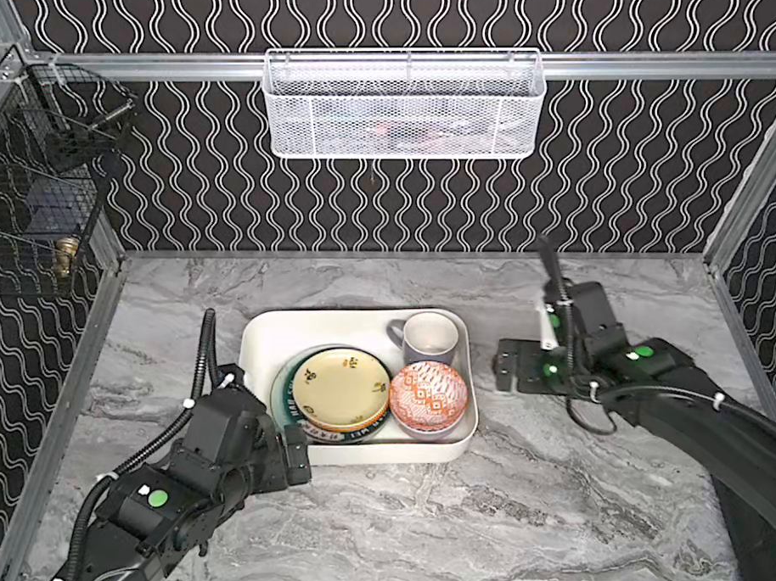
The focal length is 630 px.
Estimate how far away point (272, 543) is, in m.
0.884
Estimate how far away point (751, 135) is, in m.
1.058
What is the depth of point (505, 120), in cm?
96.3
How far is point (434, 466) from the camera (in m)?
0.955
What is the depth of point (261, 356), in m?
1.062
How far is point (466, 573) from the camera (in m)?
0.856
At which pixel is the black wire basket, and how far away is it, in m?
(17, 216), 0.956 m
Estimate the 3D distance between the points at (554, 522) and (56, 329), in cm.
86.4
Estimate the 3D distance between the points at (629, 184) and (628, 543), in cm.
62.3
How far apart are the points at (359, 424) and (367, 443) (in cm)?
3.3
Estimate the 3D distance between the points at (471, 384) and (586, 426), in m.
0.263
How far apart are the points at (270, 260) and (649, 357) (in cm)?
78.7
